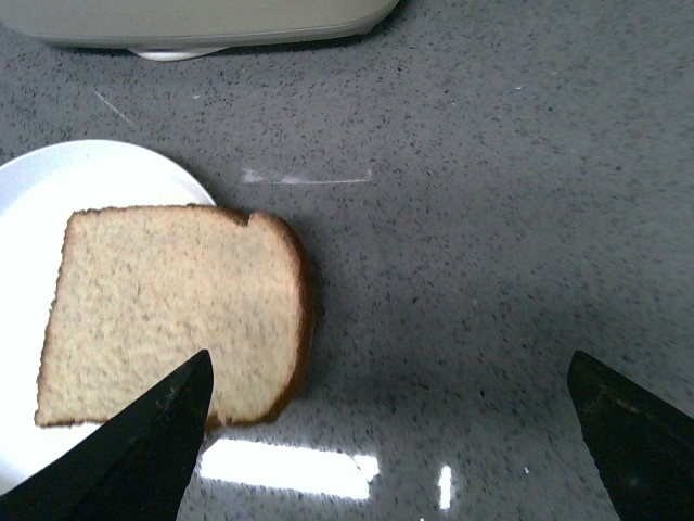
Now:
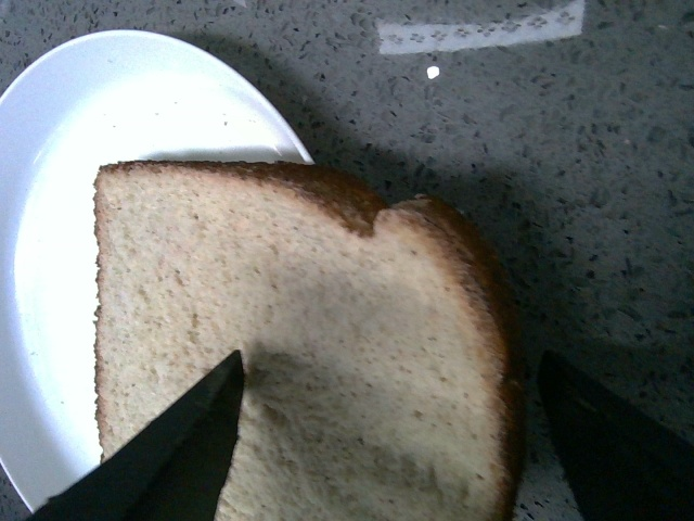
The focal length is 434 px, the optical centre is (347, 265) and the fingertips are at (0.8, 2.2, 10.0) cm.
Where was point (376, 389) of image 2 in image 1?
[247, 294]
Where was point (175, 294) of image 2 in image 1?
[125, 278]
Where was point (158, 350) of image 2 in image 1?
[106, 316]
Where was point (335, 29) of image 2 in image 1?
[227, 153]
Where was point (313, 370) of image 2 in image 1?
[215, 295]
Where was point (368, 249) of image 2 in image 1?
[244, 231]
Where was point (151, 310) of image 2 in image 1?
[103, 293]
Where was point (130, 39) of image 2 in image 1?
[107, 145]
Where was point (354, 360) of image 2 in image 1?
[237, 284]
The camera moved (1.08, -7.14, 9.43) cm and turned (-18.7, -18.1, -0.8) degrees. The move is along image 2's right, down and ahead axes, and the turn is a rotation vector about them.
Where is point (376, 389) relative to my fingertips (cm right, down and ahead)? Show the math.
In image 1: (247, 294)
Lens distortion: small
Without the rotation = (247, 294) rotated by (18.7, 18.1, 0.8) degrees = (387, 149)
Shift in y = 149 - 389 = -240 px
Pixels from centre = 149 - 265 = -116 px
Depth = (focal length * move down - pixels from centre * move ahead) / shift = (434 * (-7.14) - (-116) * 9.43) / (-240) = (-3098.76 - (-1093.88)) / (-240) = -2004.88 / (-240) = 8.4 cm
Right of the camera = (x - centre x) * depth / focal length = (376 - 347) * 8.4 / 434 = 0.6 cm
Down from the camera = (y - centre y) * depth / focal length = (389 - 265) * 8.4 / 434 = 2.4 cm
Offset = (right, down, depth) - fingertips = (0.6, 2.4, 8.4) - (0.8, 2.2, 10.0) = (-0.2, 0.2, -1.6) cm
If I closed now, would that point be between the fingertips? yes
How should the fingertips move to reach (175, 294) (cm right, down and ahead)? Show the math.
In image 1: (125, 278)
Lens distortion: small
Without the rotation = (125, 278) rotated by (18.7, 18.1, 0.8) degrees = (274, 135)
Shift in y = 135 - 294 = -159 px
Pixels from centre = 135 - 265 = -130 px
Depth = (focal length * move down - pixels from centre * move ahead) / shift = (434 * (-7.14) - (-130) * 9.43) / (-159) = (-3098.76 - (-1225.9)) / (-159) = -1872.86 / (-159) = 11.8 cm
Right of the camera = (x - centre x) * depth / focal length = (175 - 347) * 11.8 / 434 = -4.7 cm
Down from the camera = (y - centre y) * depth / focal length = (294 - 265) * 11.8 / 434 = 0.8 cm
Offset = (right, down, depth) - fingertips = (-4.7, 0.8, 11.8) - (0.8, 2.2, 10.0) = (-5.5, -1.4, 1.8) cm
If I closed now, would that point be between the fingertips? no
